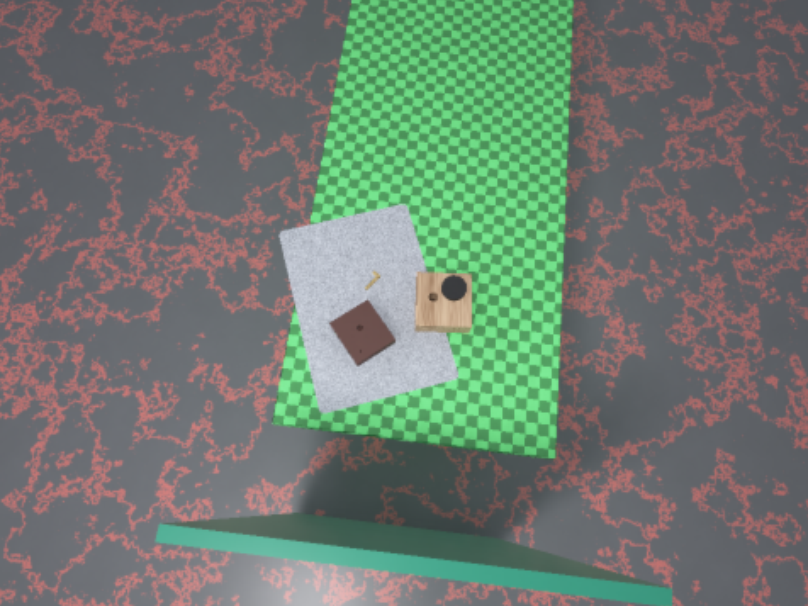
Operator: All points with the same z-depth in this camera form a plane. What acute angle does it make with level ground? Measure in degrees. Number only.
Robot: 20
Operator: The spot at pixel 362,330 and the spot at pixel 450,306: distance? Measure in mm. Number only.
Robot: 189
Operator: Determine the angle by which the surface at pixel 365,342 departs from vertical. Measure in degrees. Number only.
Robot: 89
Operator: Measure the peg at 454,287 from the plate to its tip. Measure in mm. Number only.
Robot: 10
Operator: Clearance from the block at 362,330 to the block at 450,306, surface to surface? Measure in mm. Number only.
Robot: 48
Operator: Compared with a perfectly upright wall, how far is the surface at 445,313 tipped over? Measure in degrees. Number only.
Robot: 90
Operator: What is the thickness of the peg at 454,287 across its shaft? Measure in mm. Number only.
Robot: 53
